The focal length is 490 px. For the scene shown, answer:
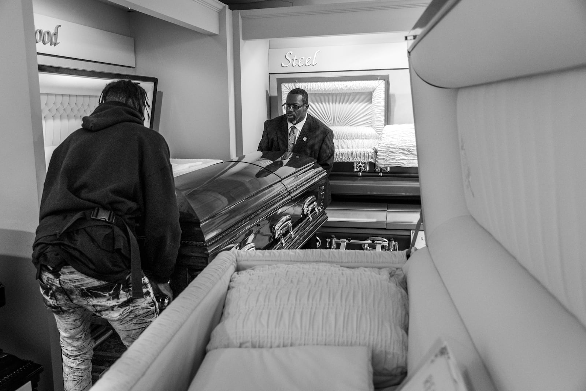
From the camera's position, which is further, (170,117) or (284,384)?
(170,117)

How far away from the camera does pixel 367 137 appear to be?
16.9 ft

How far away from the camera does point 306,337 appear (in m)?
1.30

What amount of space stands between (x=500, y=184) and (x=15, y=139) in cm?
188

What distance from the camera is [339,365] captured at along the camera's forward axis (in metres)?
1.15

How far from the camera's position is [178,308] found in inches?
47.1

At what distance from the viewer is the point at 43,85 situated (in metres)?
3.15

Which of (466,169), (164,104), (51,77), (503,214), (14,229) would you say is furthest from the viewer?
(164,104)

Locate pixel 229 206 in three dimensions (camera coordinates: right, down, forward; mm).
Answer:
(-296, 51, 2283)

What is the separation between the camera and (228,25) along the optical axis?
14.5 feet

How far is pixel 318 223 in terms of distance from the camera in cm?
366

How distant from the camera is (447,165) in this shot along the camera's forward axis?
1.40 metres

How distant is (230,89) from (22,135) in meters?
2.66

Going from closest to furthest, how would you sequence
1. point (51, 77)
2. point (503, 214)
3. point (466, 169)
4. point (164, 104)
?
1. point (503, 214)
2. point (466, 169)
3. point (51, 77)
4. point (164, 104)

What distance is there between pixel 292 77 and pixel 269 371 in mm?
4576

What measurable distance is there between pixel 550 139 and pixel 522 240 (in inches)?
10.4

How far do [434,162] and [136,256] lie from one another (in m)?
1.09

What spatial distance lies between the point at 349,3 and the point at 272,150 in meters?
1.44

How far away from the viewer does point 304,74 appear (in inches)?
211

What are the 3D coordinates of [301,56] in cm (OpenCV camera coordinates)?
(9, -151, 534)

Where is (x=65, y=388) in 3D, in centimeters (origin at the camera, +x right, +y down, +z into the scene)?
(-93, 79, 201)

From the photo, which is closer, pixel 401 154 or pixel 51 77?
pixel 51 77

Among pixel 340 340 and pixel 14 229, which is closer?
pixel 340 340
